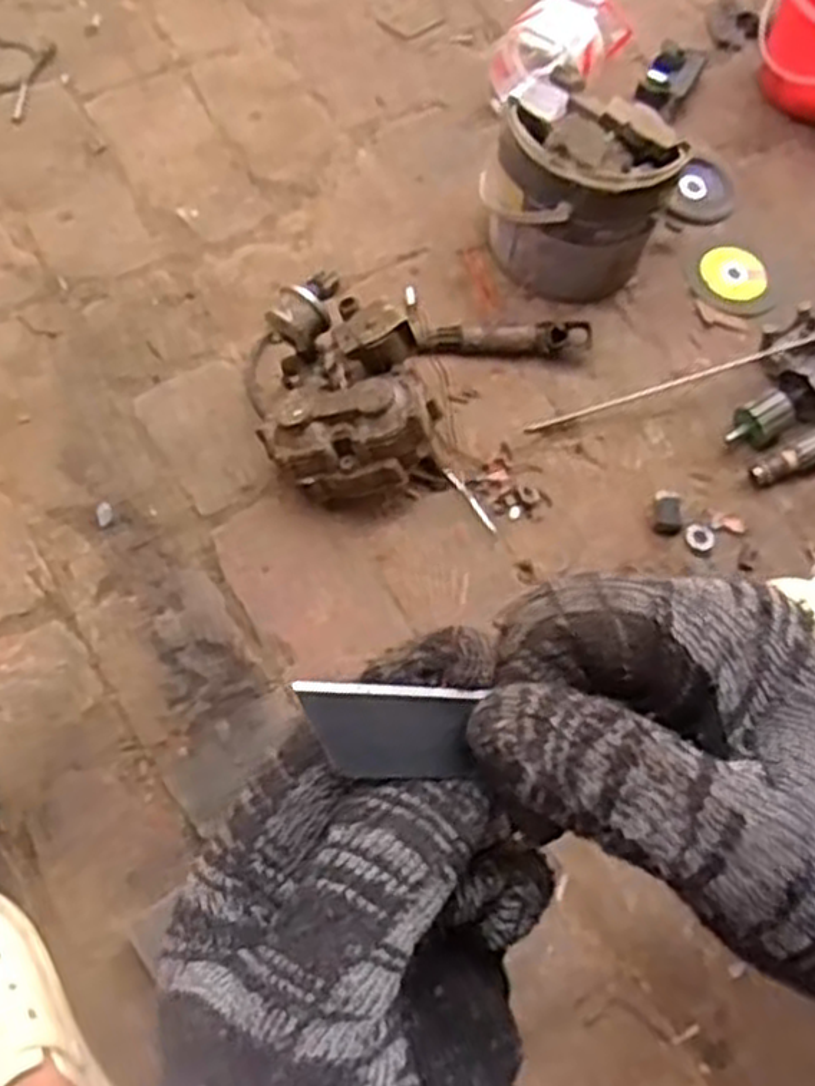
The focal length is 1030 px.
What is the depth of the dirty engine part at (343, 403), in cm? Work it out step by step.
Edges: (334, 274), (334, 507)
Real size ≈ 19.8 cm
Apparent size = 507 - 274 = 233 px
Depth = focal length × real size / apparent size = 1030 × 19.8 / 233 = 87.5 cm
